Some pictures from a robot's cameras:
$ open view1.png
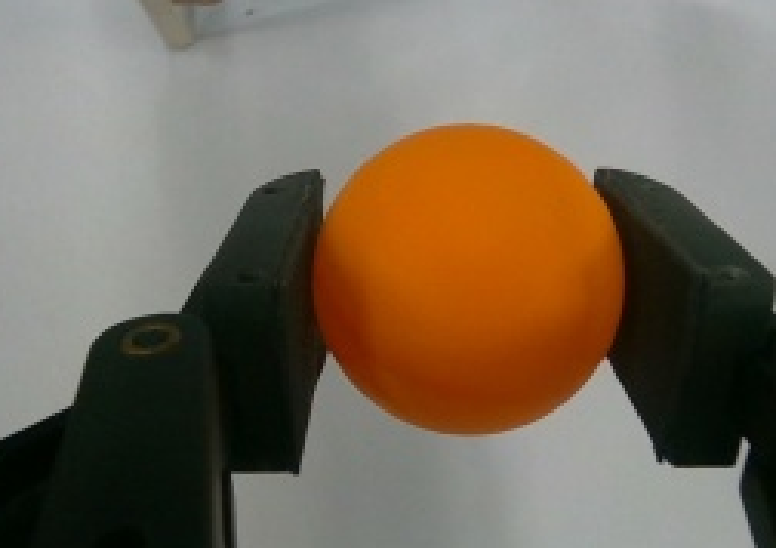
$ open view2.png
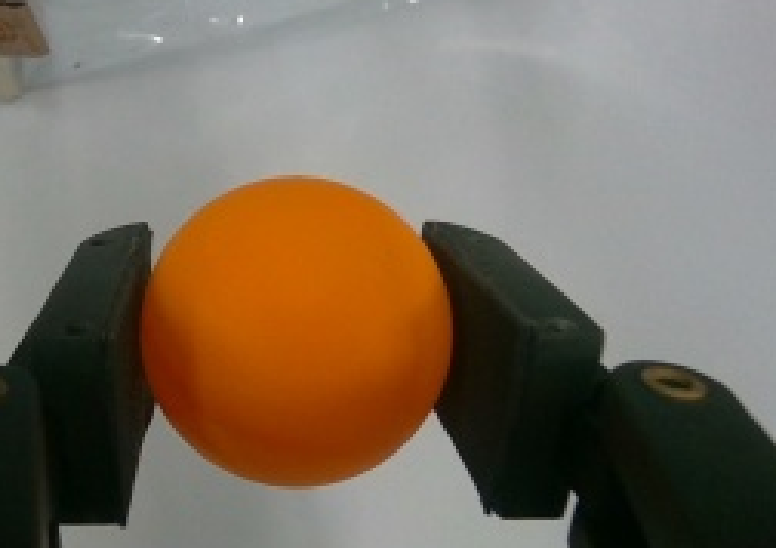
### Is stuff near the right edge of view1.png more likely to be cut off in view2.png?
no

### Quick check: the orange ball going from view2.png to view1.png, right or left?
right

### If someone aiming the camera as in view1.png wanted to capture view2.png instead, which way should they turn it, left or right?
right

